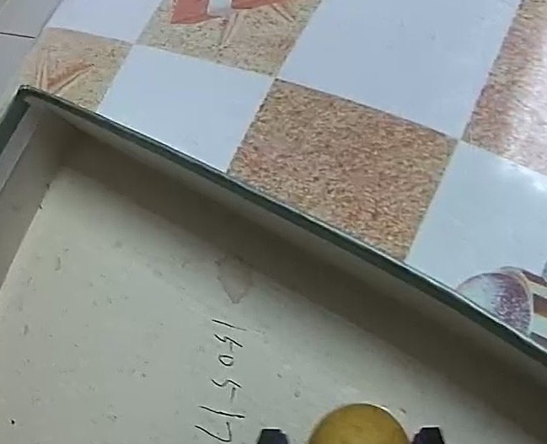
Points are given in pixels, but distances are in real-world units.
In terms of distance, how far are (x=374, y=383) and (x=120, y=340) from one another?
77 mm

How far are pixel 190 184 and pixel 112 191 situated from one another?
0.037 m

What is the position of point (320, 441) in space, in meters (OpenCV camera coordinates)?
(0.009, 0.047, 0.104)

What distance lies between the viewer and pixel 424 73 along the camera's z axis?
148 mm

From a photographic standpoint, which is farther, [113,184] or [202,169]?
[113,184]

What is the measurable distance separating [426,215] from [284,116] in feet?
0.176

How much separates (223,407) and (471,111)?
10.8 centimetres

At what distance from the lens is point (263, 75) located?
165mm

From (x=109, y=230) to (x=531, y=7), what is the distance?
0.152 m

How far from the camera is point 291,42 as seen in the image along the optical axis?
166mm

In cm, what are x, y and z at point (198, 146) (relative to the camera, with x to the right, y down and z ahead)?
(-2.4, -2.5, 16.5)

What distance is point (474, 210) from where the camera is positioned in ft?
0.432

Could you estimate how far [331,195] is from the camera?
0.147m

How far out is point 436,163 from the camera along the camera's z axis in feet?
0.456

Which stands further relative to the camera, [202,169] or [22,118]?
[22,118]

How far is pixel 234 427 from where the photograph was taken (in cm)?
13.1

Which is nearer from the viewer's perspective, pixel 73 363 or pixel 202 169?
pixel 202 169

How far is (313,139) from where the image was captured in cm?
15.3

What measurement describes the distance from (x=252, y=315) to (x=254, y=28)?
0.099m

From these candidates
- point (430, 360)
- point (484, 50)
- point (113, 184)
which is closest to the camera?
point (430, 360)

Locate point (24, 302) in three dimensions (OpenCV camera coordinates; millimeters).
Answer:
(-89, 25, 169)

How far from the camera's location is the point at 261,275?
14.0cm

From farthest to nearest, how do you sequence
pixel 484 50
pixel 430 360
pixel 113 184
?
pixel 113 184 > pixel 484 50 > pixel 430 360
